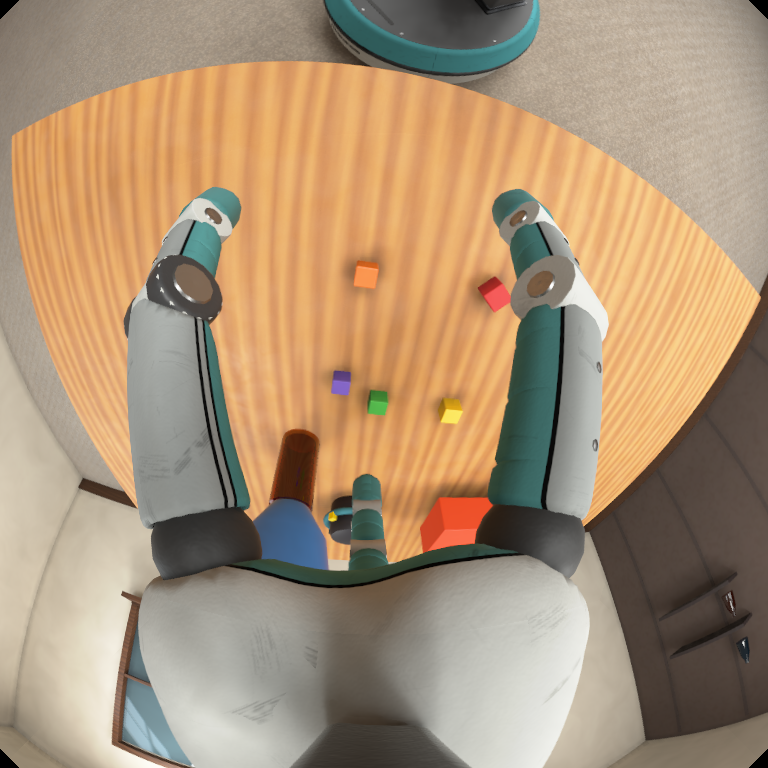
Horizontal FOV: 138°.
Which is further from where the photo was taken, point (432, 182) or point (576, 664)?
point (432, 182)

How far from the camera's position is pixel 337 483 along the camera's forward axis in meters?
0.66

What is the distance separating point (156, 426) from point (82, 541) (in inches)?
127.67

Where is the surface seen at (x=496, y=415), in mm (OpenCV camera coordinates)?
(202, 57, 549)

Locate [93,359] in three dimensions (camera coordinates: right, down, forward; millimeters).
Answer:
(-545, -46, 423)

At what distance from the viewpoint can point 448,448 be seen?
1.964ft

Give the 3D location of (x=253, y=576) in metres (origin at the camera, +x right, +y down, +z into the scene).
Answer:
(-0.017, 0.025, 0.034)

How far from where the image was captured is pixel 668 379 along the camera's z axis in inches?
20.47

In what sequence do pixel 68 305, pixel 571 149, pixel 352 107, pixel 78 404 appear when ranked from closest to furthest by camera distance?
pixel 352 107 → pixel 571 149 → pixel 68 305 → pixel 78 404

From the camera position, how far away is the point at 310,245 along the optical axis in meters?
0.35

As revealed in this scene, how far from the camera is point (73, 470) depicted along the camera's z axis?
186.9 cm

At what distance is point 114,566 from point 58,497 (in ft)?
2.77

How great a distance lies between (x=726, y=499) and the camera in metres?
1.26

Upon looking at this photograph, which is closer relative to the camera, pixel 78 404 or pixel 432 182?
pixel 432 182

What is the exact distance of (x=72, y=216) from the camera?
263 mm

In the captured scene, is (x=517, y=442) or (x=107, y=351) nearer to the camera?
(x=517, y=442)

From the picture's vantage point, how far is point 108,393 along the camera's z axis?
1.559 feet

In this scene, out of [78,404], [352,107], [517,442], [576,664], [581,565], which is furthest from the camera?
[581,565]

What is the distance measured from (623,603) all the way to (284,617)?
3.63 meters

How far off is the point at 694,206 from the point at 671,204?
4.337 ft

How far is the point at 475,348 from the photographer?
45.7 cm

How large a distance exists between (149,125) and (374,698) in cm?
49.2

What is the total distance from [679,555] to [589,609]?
977 millimetres
